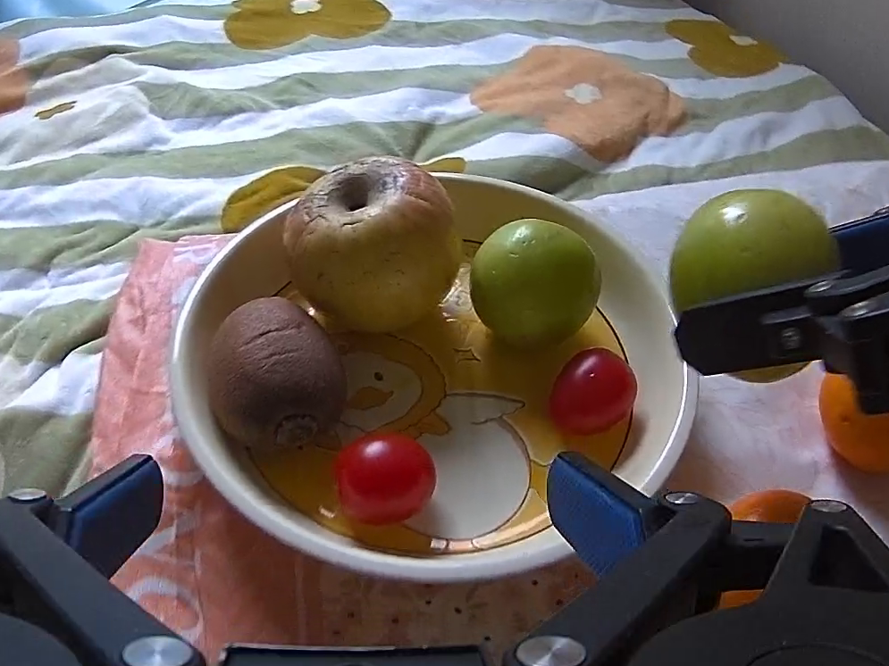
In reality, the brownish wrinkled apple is 64 mm wide.
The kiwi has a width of 49 mm.
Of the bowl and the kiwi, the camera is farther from the bowl.
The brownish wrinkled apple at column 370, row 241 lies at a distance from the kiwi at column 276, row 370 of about 58 mm.
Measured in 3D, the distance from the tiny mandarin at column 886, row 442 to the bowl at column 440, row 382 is 189 mm.
